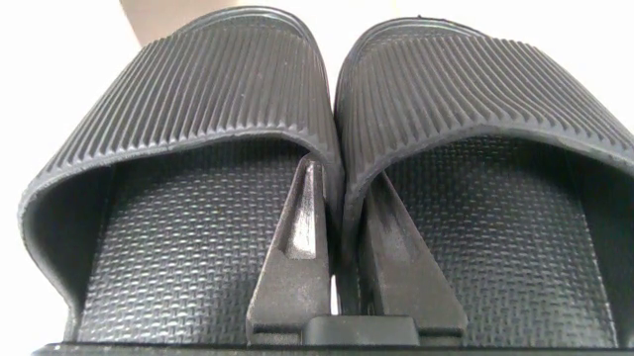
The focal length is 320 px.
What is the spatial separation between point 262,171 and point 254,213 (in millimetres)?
19

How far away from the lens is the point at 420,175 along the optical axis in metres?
0.133

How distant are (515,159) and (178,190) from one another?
14.3cm

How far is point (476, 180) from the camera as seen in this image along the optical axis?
0.137m

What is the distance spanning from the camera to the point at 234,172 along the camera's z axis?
137 mm

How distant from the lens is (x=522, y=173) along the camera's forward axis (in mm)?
140

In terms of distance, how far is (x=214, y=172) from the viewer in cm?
13.6

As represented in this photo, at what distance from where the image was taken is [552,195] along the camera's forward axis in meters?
0.134

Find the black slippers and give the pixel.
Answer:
[198, 148]

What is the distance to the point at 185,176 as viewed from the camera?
132 millimetres

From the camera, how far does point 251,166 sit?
0.134 metres

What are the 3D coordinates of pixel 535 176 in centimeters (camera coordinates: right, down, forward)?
(9.5, 0.0, 13.9)

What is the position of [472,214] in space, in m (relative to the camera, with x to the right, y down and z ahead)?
(0.063, 0.015, 0.131)
